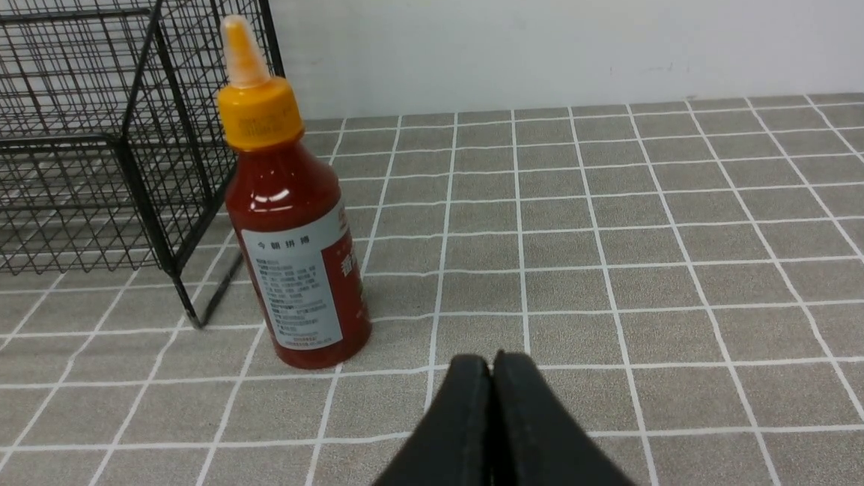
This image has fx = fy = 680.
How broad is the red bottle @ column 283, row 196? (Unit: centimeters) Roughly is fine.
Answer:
5
